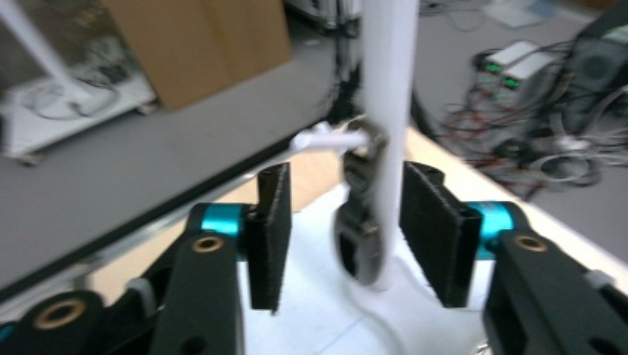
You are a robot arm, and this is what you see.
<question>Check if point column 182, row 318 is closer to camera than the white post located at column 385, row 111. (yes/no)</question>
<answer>Yes.</answer>
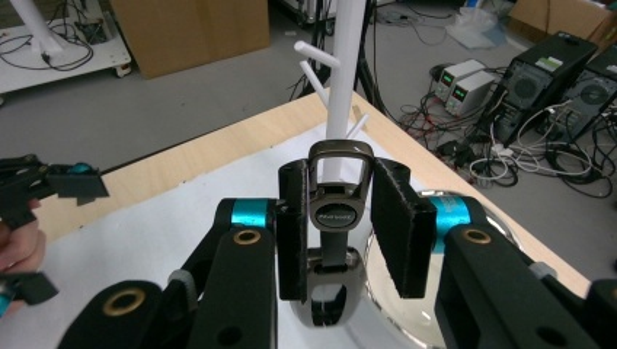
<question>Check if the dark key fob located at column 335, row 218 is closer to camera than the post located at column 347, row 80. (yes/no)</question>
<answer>Yes.</answer>
